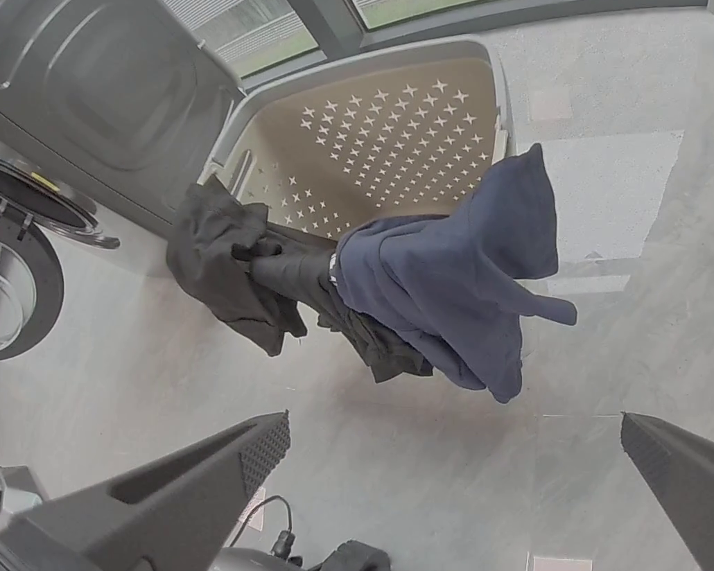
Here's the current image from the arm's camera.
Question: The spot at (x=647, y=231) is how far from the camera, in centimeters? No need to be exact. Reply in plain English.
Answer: The spot at (x=647, y=231) is at a depth of 45 centimeters.

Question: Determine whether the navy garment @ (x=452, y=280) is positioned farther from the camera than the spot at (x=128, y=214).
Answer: no

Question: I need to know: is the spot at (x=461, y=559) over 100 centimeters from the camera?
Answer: no

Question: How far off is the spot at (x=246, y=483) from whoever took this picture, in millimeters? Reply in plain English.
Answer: In camera coordinates, the spot at (x=246, y=483) has a depth of 92 millimeters.

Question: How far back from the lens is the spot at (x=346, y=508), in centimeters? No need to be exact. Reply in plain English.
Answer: The spot at (x=346, y=508) is at a depth of 58 centimeters.

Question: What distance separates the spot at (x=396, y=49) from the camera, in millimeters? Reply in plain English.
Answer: The spot at (x=396, y=49) appears at a camera distance of 346 millimeters.

